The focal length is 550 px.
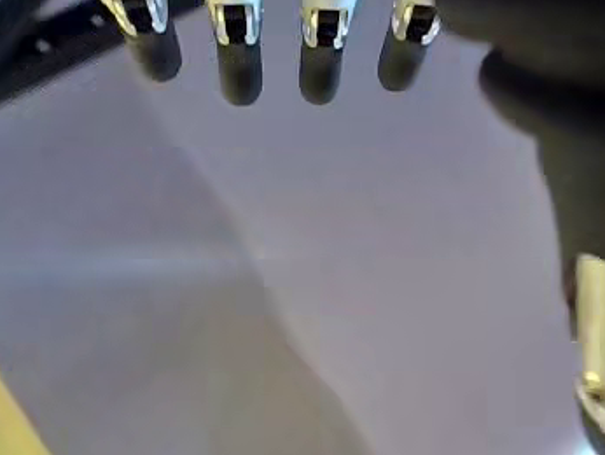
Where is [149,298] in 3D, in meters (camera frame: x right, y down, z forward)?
(-0.199, 0.092, 0.698)

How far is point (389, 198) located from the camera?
81.5cm

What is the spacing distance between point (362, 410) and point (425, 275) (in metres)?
0.215

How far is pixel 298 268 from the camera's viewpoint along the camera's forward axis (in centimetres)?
76.2

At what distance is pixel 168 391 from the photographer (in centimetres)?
67.6

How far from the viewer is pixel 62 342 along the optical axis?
65.6 centimetres

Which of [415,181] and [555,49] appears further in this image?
[415,181]

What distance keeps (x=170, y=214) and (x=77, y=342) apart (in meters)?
0.201

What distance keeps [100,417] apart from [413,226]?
50.2cm

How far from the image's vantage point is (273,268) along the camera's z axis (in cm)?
75.3

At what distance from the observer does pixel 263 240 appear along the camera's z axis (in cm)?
75.7

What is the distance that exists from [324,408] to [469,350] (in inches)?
9.49

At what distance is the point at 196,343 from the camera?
0.704 metres

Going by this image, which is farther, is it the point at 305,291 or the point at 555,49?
the point at 305,291

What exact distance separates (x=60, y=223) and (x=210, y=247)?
0.193 meters

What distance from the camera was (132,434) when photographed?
65.4cm

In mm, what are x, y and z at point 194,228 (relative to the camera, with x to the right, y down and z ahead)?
(-145, 1, 734)

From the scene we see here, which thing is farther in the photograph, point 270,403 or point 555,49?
point 270,403

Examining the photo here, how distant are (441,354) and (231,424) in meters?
0.321

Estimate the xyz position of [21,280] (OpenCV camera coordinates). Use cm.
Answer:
(-34.6, 6.6, 65.9)

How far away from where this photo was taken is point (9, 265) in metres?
0.659
